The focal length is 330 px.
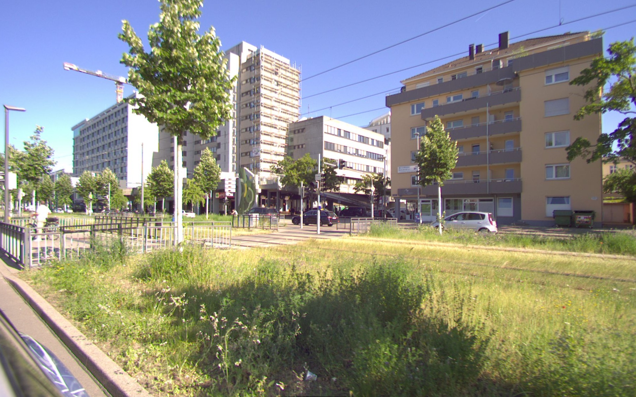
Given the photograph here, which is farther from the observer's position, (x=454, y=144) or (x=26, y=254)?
(x=454, y=144)

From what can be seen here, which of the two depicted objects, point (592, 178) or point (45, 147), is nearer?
point (45, 147)

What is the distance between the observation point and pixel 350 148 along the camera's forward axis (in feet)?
259

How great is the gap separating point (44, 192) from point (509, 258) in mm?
81438

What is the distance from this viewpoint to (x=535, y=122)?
29799 mm

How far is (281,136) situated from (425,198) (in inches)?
1818

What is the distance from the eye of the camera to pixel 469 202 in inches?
1373

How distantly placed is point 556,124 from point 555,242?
840 inches

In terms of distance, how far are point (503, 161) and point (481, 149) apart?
323 cm

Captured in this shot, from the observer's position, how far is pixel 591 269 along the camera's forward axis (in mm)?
7662

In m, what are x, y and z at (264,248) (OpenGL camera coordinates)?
(-1.69, -1.71, -11.39)

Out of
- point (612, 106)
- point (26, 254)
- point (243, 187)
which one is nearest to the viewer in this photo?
point (26, 254)

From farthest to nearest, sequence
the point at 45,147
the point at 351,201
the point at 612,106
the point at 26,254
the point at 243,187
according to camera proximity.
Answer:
the point at 351,201, the point at 243,187, the point at 612,106, the point at 45,147, the point at 26,254

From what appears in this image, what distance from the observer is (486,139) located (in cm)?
3372

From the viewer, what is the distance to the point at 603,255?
32.0 feet

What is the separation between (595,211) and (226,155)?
67199 millimetres

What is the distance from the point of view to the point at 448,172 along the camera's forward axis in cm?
1757

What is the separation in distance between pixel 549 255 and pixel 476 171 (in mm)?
26882

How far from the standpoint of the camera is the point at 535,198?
2967cm

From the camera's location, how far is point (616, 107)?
80.9 feet

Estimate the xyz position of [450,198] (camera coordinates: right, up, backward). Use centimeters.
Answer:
(1503, -18, -3623)

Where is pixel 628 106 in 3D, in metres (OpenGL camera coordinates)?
(23.50, 6.56, -24.58)
